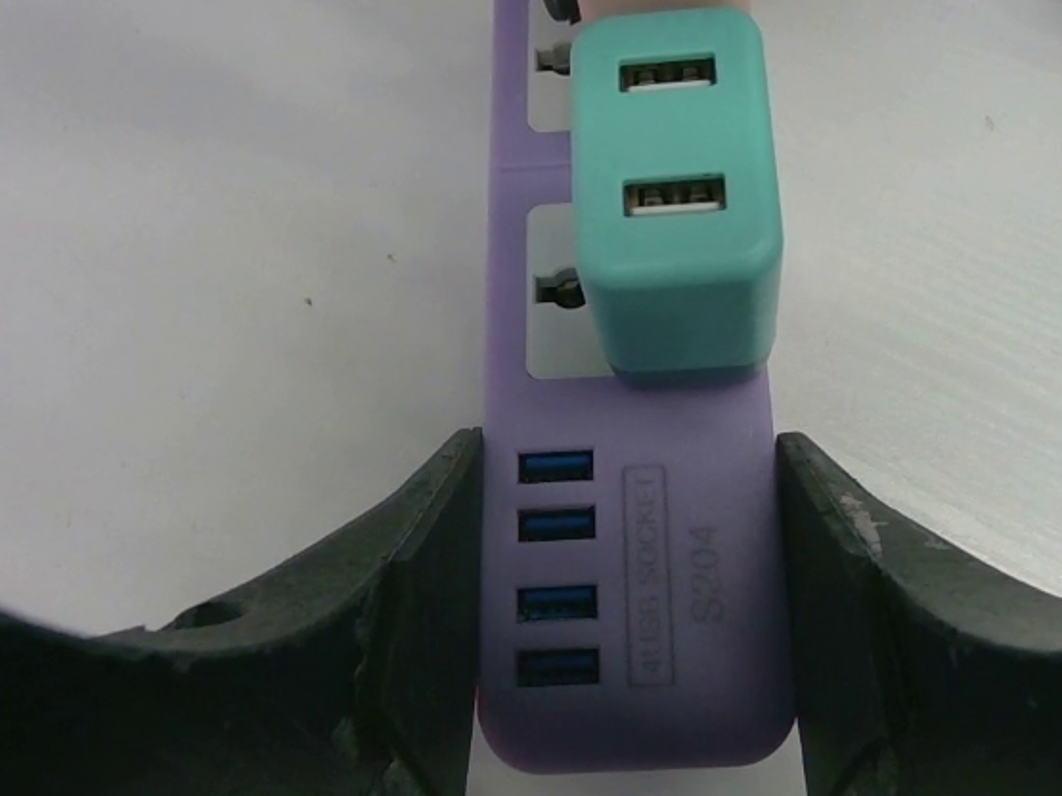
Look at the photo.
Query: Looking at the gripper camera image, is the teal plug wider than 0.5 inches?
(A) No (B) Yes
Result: B
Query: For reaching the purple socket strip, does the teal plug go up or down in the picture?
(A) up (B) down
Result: B
